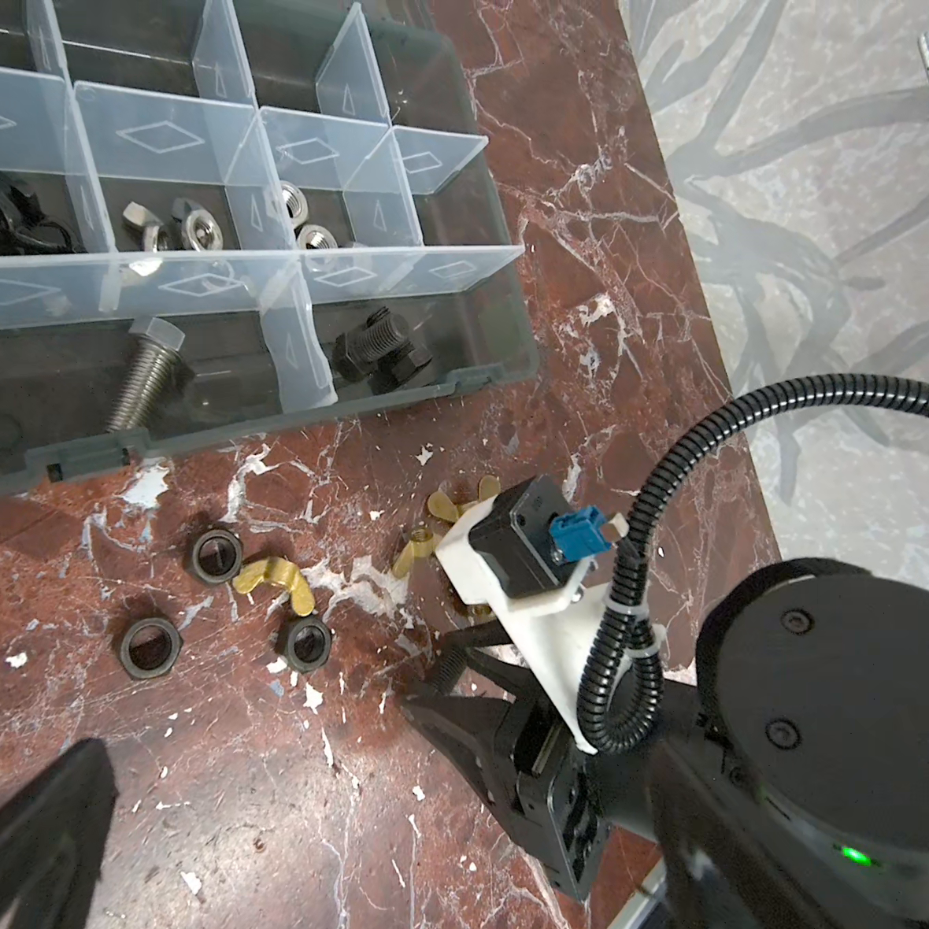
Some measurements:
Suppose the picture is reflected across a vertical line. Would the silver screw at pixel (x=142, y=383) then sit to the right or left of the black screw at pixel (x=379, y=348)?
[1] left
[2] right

[2]

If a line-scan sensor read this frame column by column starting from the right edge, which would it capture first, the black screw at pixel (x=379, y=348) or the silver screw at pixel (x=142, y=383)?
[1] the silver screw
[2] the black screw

[2]

